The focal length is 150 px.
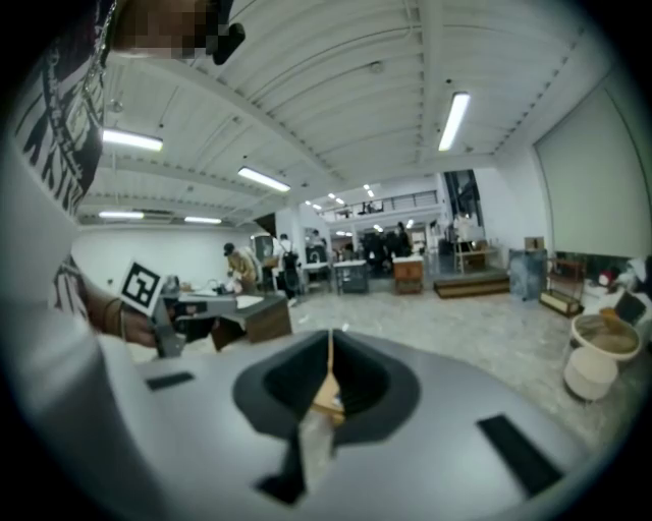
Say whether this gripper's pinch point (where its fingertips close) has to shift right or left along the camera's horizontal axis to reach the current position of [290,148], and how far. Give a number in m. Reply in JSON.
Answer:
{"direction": "left", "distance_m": 0.565}

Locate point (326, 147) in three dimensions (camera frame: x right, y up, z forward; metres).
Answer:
(-0.068, 1.878, 2.271)

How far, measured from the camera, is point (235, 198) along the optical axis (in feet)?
12.44

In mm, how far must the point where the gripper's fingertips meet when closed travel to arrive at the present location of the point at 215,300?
218

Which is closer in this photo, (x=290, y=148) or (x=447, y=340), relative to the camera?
(x=447, y=340)

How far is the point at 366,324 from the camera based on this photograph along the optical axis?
212.2cm

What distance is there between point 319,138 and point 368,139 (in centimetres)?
82.0

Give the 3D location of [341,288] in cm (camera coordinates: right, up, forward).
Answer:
(29.4, -82.2, 390.4)

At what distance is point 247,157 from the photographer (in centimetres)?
214.1

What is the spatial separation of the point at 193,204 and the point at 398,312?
5637mm

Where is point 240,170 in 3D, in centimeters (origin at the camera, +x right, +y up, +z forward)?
(-143.2, 138.7, 204.4)

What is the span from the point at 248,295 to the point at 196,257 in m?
4.79

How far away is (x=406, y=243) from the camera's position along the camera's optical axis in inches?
150.97

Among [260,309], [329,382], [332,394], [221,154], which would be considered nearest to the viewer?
[332,394]

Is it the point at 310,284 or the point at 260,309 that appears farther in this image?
the point at 310,284

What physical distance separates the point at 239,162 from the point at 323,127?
1.58 metres

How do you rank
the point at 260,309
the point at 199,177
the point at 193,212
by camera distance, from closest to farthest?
the point at 260,309 → the point at 199,177 → the point at 193,212

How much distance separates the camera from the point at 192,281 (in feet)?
13.74

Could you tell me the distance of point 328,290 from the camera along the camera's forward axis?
4.25 metres

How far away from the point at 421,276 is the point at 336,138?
2954 millimetres

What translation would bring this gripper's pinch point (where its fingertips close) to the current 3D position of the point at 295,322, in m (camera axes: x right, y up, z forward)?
(-0.585, -1.067, 2.356)

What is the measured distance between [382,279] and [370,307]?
1.15 m

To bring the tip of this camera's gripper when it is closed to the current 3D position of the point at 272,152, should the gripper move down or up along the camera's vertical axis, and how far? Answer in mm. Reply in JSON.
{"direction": "up", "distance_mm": 1814}

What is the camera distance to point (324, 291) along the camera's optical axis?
13.862 feet

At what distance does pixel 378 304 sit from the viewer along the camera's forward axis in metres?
2.79

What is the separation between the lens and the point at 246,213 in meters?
4.77

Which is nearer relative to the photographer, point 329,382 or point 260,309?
point 329,382
